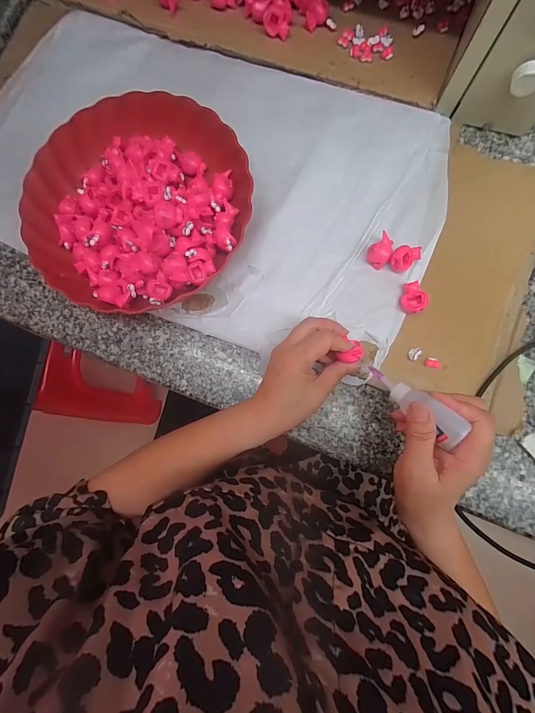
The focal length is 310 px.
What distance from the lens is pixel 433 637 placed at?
194 mm

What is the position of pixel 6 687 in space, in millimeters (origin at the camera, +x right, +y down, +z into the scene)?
(-111, 141, 134)

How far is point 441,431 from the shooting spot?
9.66 inches

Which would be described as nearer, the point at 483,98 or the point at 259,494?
the point at 259,494

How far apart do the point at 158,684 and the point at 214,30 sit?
1.985ft

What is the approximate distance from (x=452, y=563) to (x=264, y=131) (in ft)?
1.590

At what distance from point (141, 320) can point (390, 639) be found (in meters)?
0.352

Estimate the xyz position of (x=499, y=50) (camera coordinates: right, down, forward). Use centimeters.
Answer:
(22.4, -29.6, 30.4)

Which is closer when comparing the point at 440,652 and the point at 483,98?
the point at 440,652

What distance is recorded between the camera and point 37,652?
149 millimetres

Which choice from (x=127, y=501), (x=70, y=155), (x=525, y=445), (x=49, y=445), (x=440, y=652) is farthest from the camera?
(x=49, y=445)

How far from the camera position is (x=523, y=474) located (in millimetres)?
326

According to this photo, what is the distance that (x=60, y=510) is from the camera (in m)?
0.269

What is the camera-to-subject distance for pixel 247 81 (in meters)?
0.384

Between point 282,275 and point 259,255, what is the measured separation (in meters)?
0.035

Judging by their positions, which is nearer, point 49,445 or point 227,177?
point 227,177

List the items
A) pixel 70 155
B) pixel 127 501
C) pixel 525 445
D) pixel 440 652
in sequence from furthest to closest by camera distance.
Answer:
1. pixel 70 155
2. pixel 525 445
3. pixel 127 501
4. pixel 440 652

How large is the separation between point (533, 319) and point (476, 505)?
0.691 feet

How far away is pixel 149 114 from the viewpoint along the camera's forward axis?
1.170ft

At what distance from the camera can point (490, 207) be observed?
1.162 feet

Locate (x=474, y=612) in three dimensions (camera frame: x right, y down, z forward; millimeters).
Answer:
(142, 175, 215)

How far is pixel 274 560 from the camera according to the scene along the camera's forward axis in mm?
209

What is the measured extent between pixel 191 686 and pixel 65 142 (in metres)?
0.478
